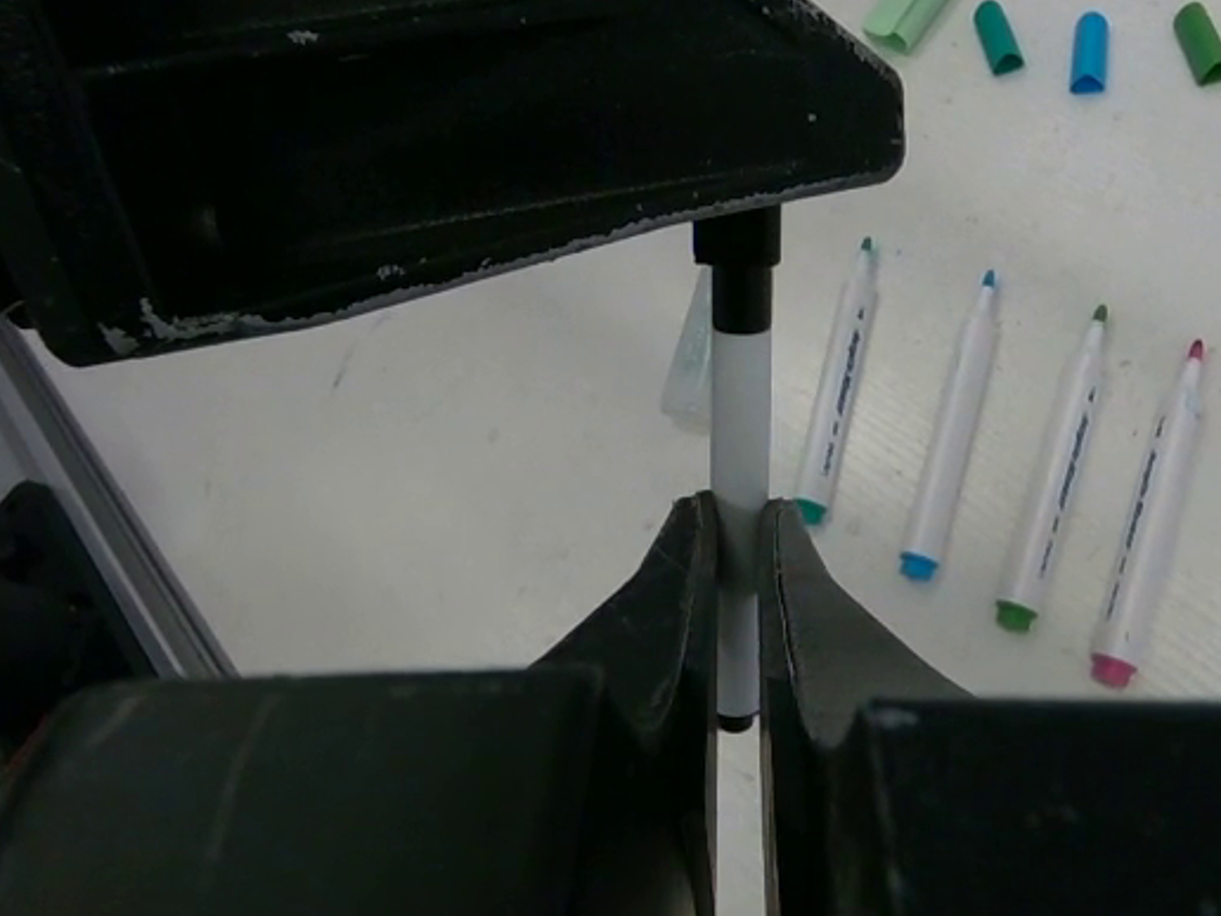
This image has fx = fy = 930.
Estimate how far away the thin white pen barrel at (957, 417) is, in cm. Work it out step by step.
Real size ≈ 9.7 cm
Endpoints: (922, 554), (991, 288)
Size in pixels = √((991 − 922)² + (554 − 288)²) = 275 px
Depth = focal length × real size / size in pixels = 930 × 9.7 / 275 = 32.8 cm
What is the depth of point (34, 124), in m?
0.070
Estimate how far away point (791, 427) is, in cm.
34.3
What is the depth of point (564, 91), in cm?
9.3
